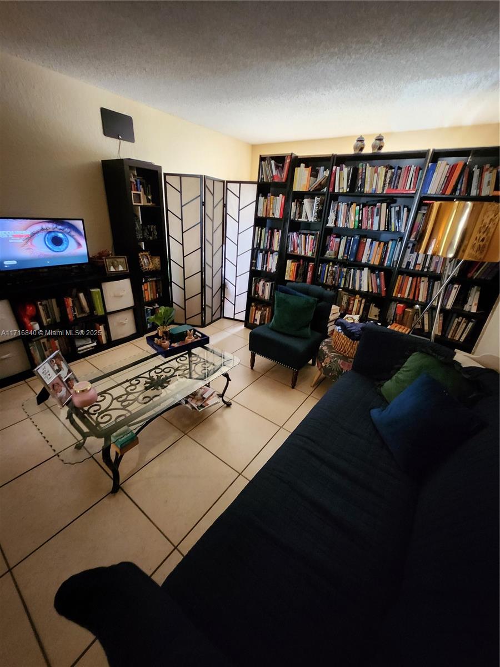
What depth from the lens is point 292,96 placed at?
6.86 feet

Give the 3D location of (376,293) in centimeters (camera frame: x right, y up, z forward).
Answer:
(128, 40, 255)

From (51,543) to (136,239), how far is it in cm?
252

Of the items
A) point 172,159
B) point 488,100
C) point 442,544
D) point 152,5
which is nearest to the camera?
point 442,544

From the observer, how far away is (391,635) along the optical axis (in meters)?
0.67

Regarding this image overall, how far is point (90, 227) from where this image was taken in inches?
103

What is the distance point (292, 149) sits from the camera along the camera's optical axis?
3.54 metres

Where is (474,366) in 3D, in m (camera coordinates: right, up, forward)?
(1.24, -0.18, 1.39)

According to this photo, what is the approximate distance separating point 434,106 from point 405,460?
2756 millimetres

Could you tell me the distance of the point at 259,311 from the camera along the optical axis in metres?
3.33

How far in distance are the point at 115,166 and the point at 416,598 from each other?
11.2ft

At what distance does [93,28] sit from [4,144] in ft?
3.85

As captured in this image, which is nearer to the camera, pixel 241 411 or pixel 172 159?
pixel 241 411

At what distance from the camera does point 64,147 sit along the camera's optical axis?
225 centimetres

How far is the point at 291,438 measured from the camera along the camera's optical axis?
1.30 metres

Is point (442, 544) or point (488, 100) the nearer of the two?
point (442, 544)

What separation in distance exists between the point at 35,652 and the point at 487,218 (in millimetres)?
2766

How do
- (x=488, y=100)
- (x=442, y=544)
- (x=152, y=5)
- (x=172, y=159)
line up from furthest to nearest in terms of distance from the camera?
(x=172, y=159) > (x=488, y=100) > (x=152, y=5) > (x=442, y=544)

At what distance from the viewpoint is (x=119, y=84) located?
2.18 m

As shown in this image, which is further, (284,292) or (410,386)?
(284,292)

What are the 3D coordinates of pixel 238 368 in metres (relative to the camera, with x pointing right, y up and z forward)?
(-0.12, -0.36, 2.58)

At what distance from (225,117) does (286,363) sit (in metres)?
2.76

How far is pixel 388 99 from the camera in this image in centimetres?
201
